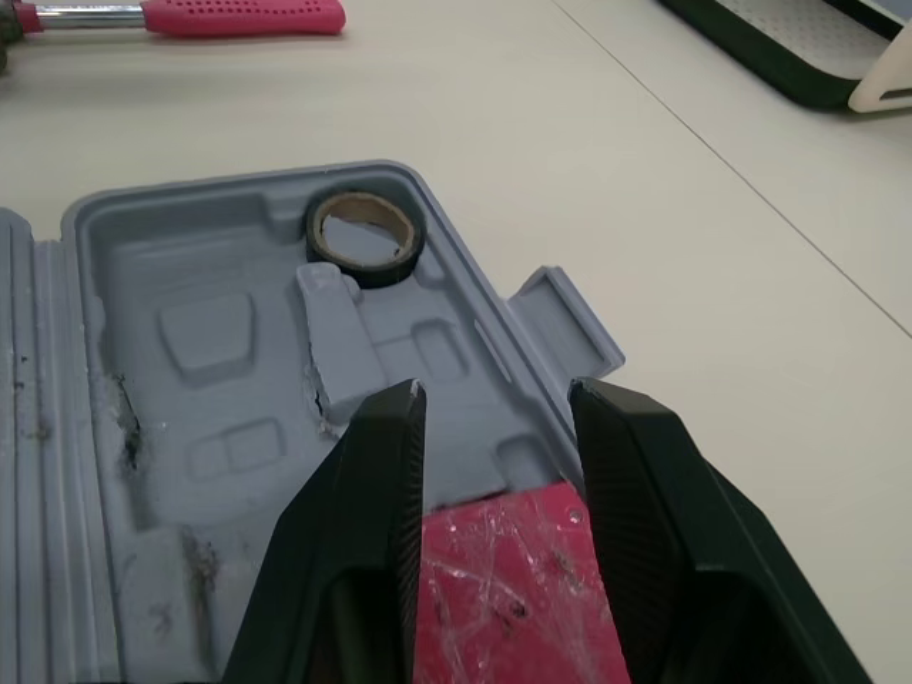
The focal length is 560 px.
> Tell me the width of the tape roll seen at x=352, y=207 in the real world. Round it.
4 cm.
